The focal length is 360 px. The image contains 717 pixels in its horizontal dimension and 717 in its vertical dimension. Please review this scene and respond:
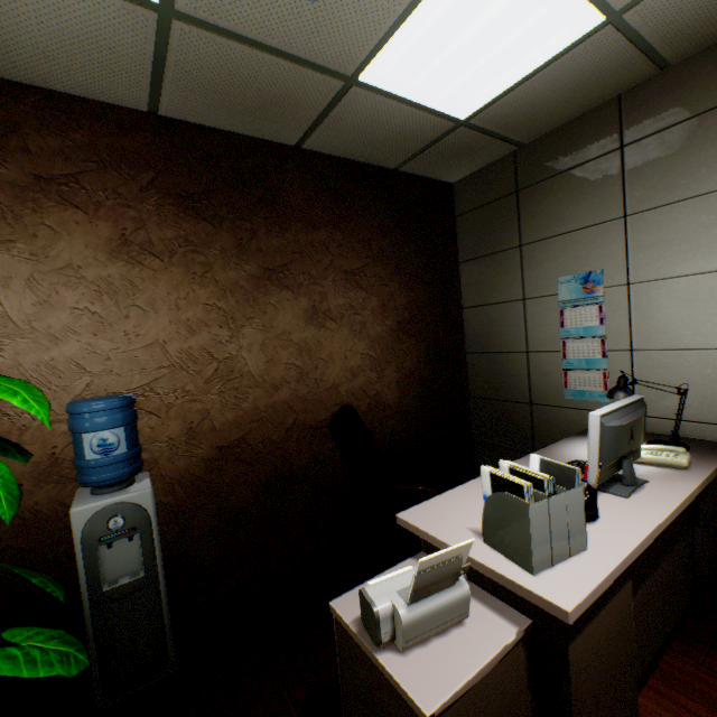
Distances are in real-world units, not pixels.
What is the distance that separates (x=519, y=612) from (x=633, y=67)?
125 inches

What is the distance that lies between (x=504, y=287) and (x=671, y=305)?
129 cm

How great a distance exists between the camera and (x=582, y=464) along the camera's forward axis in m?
2.06

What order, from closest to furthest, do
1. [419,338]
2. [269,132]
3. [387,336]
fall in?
1. [269,132]
2. [387,336]
3. [419,338]

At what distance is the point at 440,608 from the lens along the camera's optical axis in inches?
47.3

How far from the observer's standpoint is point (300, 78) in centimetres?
211

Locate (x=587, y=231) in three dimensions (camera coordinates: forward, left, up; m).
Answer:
(2.81, -1.80, 1.00)

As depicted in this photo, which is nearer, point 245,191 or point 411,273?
point 245,191

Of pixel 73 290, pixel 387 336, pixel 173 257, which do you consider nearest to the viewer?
pixel 73 290

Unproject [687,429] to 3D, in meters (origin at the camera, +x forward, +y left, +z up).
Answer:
(2.44, -2.24, -0.48)

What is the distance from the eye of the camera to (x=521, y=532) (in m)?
1.26

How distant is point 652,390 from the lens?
2576 mm

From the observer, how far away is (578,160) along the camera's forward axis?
2809mm

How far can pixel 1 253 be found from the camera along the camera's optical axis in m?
1.90

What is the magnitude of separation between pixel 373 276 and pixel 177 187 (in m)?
1.64

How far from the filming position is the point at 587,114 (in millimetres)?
2725

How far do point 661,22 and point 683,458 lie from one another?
7.77 feet

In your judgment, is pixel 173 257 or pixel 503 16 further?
pixel 173 257

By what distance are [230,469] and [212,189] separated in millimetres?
1961

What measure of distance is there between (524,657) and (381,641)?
0.51m

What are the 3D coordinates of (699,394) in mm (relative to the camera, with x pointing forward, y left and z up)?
(2367, -2253, -240)

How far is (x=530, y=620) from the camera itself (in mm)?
1260

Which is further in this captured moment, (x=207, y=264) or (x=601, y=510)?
(x=207, y=264)
